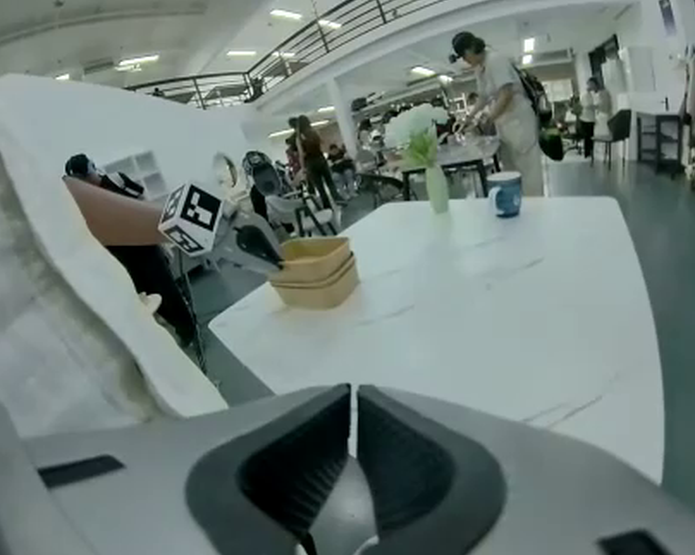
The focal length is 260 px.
Operator: Where in the image do you see a blue cup, and how far from the camera (in cm)?
Robot: <501, 193>, 48.0 cm
Operator: Tell me how far it is between pixel <286, 325> and pixel <159, 136>. Reply in plain English.
Robot: Straight line: 393.3 cm.
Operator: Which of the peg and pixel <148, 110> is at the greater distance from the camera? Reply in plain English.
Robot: I don't see the peg anywhere in the frame.
Operator: How far apart, point to point, are pixel <252, 241> and pixel <295, 244>? Reply in plain English.
Robot: I'd say 11.1 cm.
